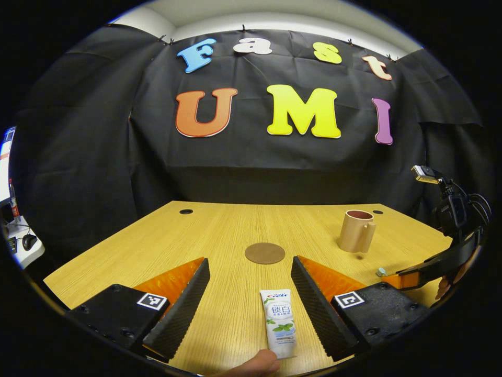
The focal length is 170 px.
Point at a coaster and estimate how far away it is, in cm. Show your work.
Location: (264, 253)
Edge pixels: (244, 253), (285, 253)
Size in the image = 285 - 244 = 41 px
Actual size ≈ 8.3 cm
Depth = focal length · actual size / size in the image = 170 · 8.3 / 41 = 34.4 cm
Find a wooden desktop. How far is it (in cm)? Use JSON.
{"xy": [181, 235], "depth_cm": 37.4}
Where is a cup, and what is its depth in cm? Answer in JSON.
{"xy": [356, 231], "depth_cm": 28.5}
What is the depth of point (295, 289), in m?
0.21
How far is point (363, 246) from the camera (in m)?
0.26
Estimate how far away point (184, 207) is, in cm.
59.5
